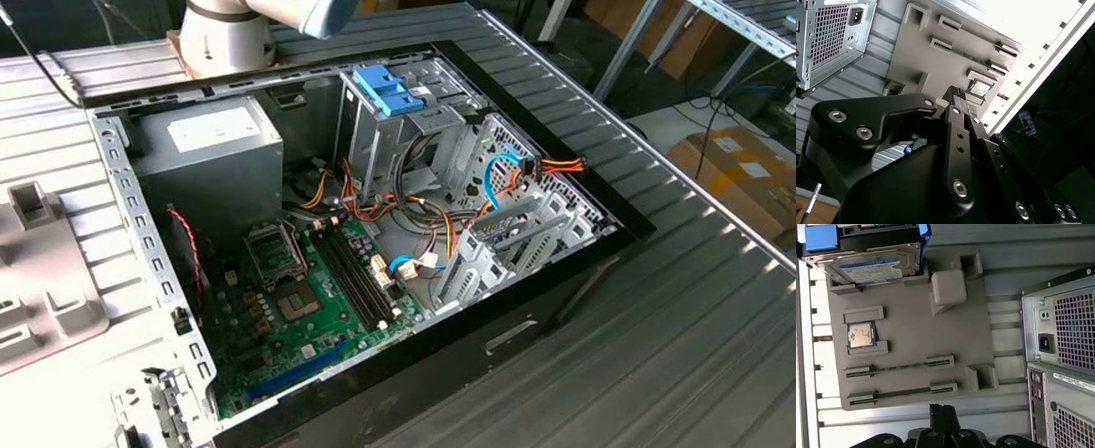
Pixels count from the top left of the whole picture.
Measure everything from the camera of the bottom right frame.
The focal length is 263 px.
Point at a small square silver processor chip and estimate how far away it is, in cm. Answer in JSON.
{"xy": [860, 334], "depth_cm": 35.3}
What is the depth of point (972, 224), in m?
0.379
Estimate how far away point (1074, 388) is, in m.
0.257
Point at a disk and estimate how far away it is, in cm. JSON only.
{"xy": [867, 260], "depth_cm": 24.3}
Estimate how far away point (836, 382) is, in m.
0.366
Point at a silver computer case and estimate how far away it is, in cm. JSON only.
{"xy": [1082, 353], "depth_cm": 26.4}
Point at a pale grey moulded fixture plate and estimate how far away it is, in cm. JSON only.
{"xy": [909, 347], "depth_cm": 36.3}
